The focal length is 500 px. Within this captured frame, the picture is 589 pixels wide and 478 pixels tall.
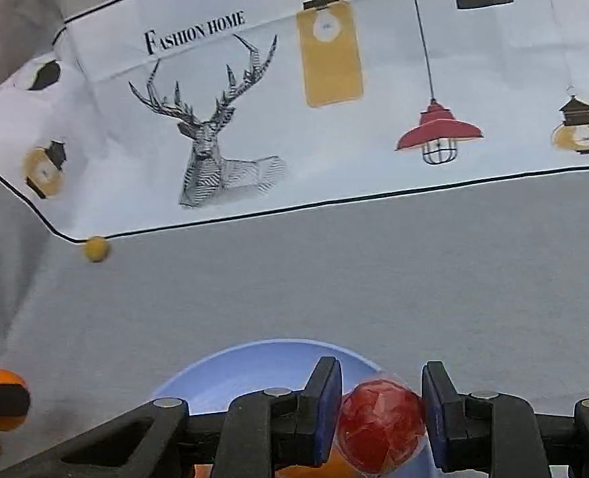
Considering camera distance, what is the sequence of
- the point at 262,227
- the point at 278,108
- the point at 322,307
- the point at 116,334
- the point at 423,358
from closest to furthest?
1. the point at 423,358
2. the point at 322,307
3. the point at 116,334
4. the point at 262,227
5. the point at 278,108

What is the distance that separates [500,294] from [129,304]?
1.011 feet

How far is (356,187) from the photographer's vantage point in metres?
0.444

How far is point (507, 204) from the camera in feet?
1.191

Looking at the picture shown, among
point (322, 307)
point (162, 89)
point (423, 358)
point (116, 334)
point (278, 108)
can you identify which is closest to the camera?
point (423, 358)

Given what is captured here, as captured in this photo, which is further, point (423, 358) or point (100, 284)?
point (100, 284)

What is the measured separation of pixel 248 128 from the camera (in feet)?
1.735

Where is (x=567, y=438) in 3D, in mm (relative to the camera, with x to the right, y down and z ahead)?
(50, 38, 79)

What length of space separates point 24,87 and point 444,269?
23.39 inches

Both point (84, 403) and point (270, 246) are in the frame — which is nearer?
point (84, 403)

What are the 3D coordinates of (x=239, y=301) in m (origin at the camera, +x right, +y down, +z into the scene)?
(-0.043, 0.047, 0.386)

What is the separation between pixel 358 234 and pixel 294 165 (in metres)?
0.129

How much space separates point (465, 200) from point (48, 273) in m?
0.431

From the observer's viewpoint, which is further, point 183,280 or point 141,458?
point 183,280

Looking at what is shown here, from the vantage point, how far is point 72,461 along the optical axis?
0.073m

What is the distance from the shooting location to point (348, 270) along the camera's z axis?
37.1 centimetres

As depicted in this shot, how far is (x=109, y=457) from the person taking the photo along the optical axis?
7.9cm

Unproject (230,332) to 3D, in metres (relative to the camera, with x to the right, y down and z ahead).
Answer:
(-0.048, 0.068, 0.362)

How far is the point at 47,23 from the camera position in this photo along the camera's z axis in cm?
60.4

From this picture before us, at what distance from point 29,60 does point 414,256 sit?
641 mm

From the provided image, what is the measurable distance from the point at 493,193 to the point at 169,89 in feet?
1.284

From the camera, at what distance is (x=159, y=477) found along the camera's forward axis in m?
0.072

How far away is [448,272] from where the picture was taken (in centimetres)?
33.4
